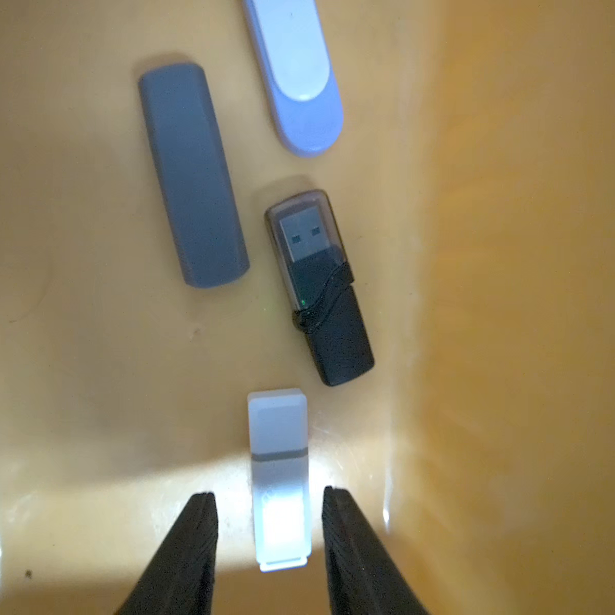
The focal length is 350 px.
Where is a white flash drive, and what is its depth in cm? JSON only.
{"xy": [278, 442], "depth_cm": 10.9}
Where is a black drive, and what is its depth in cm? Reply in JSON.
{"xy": [331, 313], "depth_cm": 10.2}
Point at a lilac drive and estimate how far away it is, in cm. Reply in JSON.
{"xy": [298, 80], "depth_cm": 9.3}
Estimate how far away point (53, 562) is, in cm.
10.8
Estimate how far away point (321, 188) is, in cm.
10.0
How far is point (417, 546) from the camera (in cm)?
11.9
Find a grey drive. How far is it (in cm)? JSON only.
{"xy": [190, 175], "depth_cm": 9.3}
